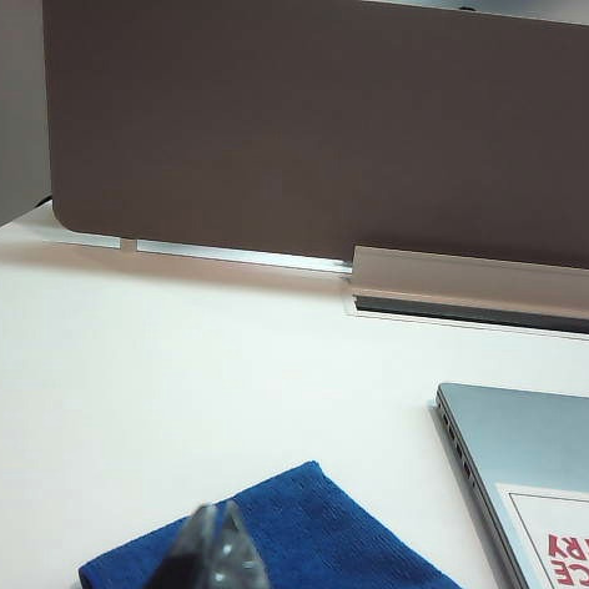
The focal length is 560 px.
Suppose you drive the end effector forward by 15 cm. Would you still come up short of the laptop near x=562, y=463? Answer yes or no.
yes
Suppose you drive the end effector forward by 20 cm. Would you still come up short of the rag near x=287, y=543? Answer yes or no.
no
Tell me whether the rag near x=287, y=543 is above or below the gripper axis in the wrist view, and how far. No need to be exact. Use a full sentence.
To line the gripper up with the rag near x=287, y=543 in its own frame, it must move 19 cm down.
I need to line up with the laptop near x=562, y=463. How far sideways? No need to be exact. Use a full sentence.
To line the gripper up with the laptop near x=562, y=463, it needs to move 21 cm to the right.
